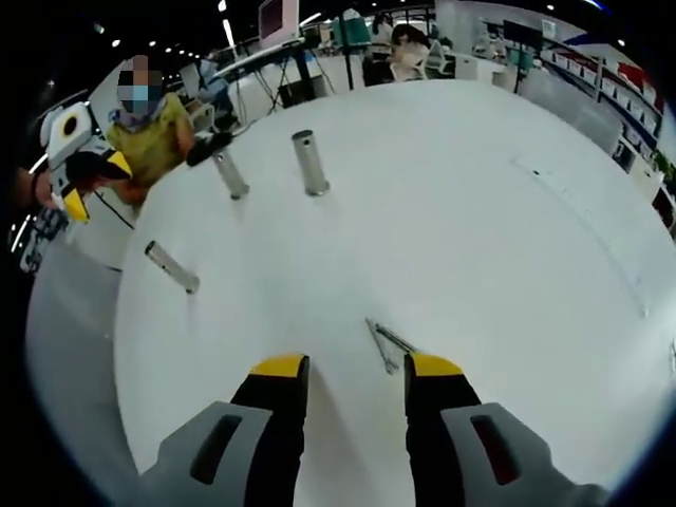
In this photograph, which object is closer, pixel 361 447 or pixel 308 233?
pixel 361 447

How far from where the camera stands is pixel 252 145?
0.34 m

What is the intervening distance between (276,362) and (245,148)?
38.3 centimetres

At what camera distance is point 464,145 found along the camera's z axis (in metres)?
0.26

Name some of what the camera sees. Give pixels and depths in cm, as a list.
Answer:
- loose cotter pin [388, 361]: 12.7 cm

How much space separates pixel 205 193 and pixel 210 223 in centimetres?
8.4

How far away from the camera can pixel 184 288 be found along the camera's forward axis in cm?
17.9

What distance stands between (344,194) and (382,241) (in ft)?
0.23

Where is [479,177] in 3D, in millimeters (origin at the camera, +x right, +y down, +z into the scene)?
(148, -91, 214)

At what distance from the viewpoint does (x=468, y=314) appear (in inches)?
5.35

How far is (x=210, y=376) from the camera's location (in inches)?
5.09

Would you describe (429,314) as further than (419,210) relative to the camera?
No

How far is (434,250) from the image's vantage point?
0.552 feet

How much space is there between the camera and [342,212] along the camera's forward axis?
20.4cm

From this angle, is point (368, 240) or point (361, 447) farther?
point (368, 240)

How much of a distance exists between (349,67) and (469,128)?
5.510 feet

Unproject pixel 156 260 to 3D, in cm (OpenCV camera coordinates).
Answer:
(-15.1, 0.2, 12.7)

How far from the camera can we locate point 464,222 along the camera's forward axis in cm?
18.1
